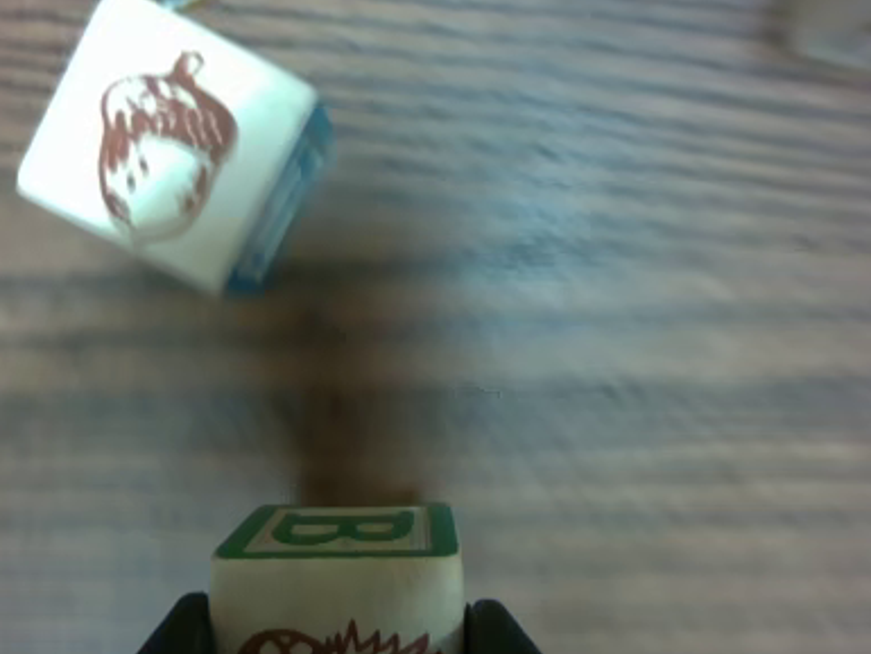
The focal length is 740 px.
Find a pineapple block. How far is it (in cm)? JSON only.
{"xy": [335, 578], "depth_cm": 8.2}
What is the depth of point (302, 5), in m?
0.122
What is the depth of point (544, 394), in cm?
12.7
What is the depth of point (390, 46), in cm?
12.2
